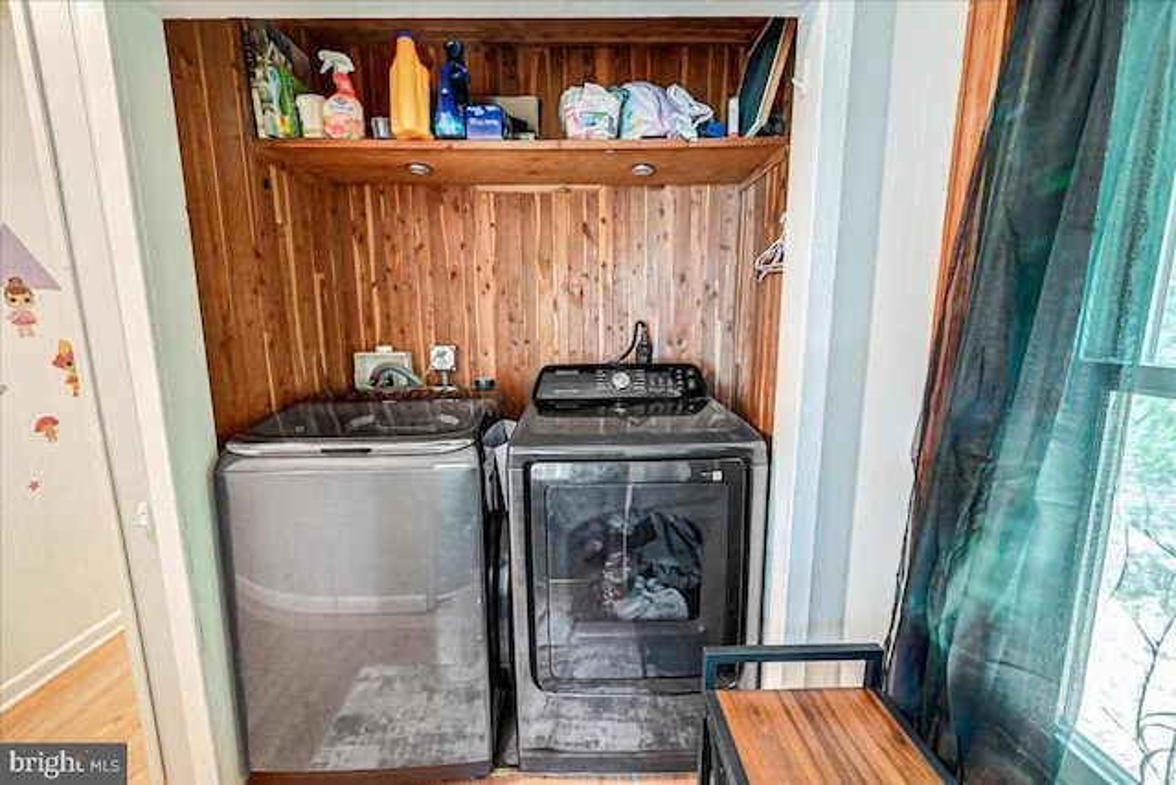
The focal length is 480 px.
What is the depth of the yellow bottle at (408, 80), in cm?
138.7
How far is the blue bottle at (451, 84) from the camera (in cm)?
143.2
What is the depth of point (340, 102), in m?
1.446
